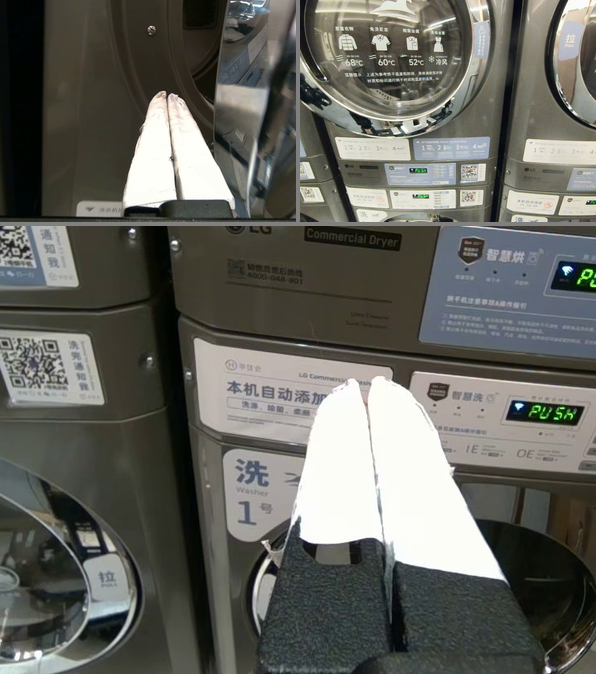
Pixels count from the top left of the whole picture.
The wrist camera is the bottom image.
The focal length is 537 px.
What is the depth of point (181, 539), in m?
0.74
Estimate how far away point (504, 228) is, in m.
0.41
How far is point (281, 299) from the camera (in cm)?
46.1
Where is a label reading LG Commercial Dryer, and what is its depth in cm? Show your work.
Position in the image: (353, 236)
Opposite edges: (304, 232), (401, 243)
Apparent span = √((401 - 304)² + (243 - 232)²) = 98 px
Physical span ≈ 7.7 cm
Depth = focal length × physical span / apparent span = 537 × 7.7 / 98 = 42.2 cm
